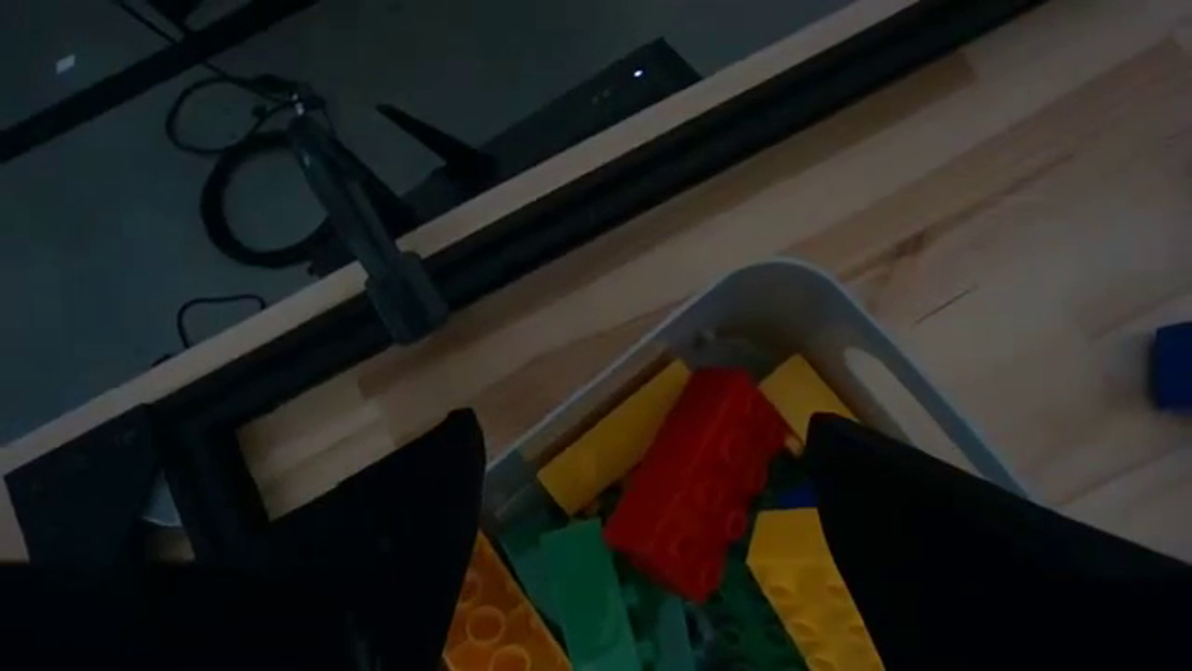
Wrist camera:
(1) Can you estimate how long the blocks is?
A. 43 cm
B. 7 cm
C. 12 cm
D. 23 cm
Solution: B. 7 cm
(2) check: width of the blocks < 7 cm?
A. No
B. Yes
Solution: B. Yes
